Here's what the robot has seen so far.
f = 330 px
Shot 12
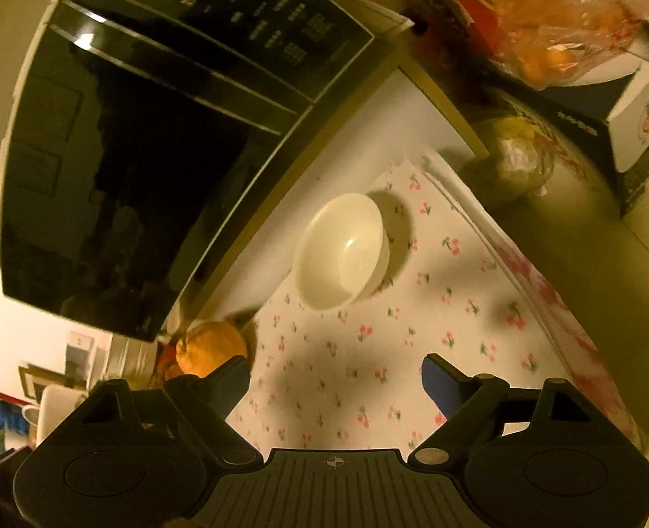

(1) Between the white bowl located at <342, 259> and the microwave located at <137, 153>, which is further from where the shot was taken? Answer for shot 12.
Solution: Depth comparison of the microwave located at <137, 153> and the white bowl located at <342, 259>: the farther is the white bowl.
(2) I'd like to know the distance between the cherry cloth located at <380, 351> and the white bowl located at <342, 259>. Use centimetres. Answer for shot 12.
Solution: The cherry cloth located at <380, 351> and the white bowl located at <342, 259> sit about 10.8 cm from each other.
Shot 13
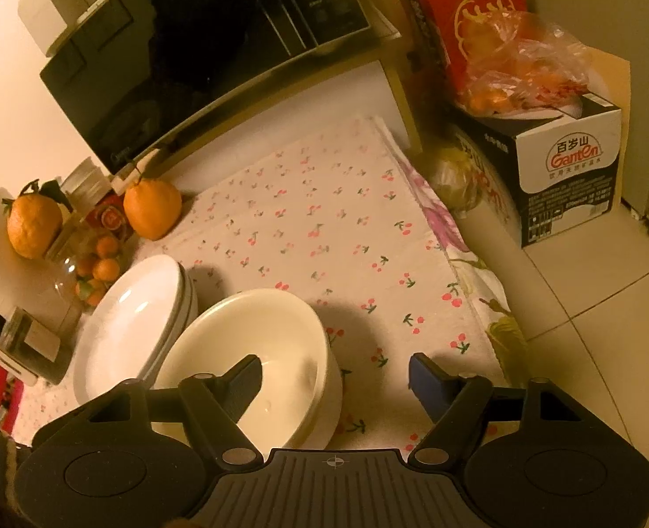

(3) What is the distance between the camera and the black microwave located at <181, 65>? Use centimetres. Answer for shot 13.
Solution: The depth of the black microwave located at <181, 65> is 34.1 cm.
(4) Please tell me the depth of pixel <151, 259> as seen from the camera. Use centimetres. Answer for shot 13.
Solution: Pixel <151, 259> lies at roughly 30.6 cm from the camera.
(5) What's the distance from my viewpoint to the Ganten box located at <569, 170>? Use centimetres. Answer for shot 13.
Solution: Seen from the camera, the Ganten box located at <569, 170> lies at a depth of 41.2 cm.
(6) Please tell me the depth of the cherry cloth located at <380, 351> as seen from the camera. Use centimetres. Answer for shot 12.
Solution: The cherry cloth located at <380, 351> sits 26.7 cm from the camera.
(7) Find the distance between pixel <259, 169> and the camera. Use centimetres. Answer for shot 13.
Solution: Pixel <259, 169> is at a depth of 45.8 cm.
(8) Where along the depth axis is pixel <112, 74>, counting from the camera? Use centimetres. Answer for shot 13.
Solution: Pixel <112, 74> lies at roughly 32.5 cm from the camera.
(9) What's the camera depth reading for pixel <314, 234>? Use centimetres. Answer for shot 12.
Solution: Pixel <314, 234> sits 32.9 cm from the camera.
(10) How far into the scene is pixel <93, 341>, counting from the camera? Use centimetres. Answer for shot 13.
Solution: The camera is separated from pixel <93, 341> by 29.2 cm.
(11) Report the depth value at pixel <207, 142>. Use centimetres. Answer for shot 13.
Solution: The distance between the lens and pixel <207, 142> is 46.8 cm.
